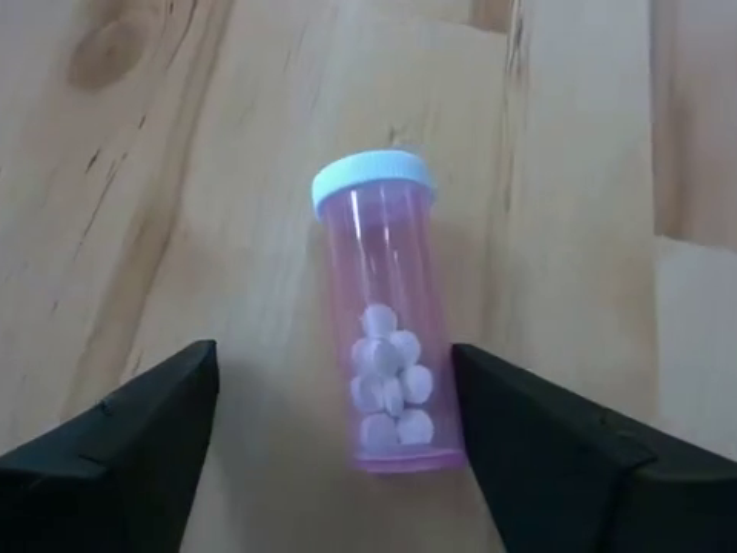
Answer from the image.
Q1. How far is the white-capped pink bottle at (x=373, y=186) from the end of the gripper fingers? Answer in centimeters. Roughly is fine. Use a full sentence.
A1. The distance separating the white-capped pink bottle from the fingertips is 4 cm.

